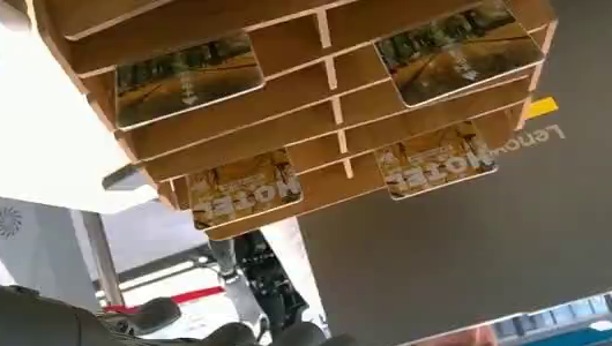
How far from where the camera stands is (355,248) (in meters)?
0.39

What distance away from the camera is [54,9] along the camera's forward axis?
0.19m

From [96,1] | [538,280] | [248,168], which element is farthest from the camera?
[538,280]

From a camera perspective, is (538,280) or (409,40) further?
(538,280)

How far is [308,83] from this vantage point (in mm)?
243

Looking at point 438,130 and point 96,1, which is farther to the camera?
point 438,130

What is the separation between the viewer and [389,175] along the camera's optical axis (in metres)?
0.28

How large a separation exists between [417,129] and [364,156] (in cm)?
3.7

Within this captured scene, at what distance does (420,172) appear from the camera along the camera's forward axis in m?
0.28

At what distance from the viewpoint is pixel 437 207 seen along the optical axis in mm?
396

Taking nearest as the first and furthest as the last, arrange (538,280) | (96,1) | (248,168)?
(96,1) < (248,168) < (538,280)

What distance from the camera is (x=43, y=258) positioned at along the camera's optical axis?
1.49 meters

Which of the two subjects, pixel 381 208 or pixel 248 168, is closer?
pixel 248 168

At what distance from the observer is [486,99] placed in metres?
0.29

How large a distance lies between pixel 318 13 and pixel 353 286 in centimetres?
22.9

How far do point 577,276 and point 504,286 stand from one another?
0.152ft

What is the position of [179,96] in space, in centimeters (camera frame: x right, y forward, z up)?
(-4.6, 18.1, 2.8)

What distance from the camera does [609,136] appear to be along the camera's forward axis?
39.7 centimetres

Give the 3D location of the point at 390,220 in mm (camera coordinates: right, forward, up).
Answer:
(64, 397, -38)

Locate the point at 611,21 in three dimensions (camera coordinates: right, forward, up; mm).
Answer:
(239, 440, 119)

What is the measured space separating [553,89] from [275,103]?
27.4 cm

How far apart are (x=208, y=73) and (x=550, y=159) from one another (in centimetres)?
30.1

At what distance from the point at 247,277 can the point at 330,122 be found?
6.153ft
